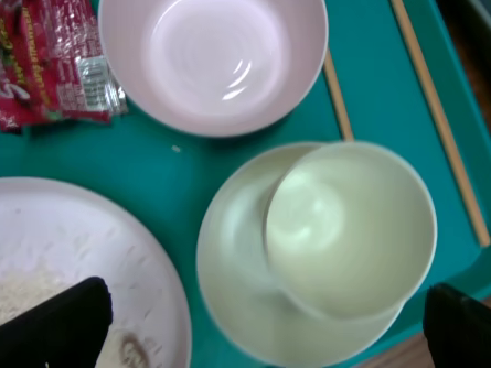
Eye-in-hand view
- which direction should the robot hand go, and how much, to face the red shiny snack wrapper at (53, 83) straight on
In meters, please. Answer in a sentence.
- The sideways and vertical offset from the gripper's axis to the red shiny snack wrapper at (53, 83) is 0.121 meters to the left and 0.028 meters up.
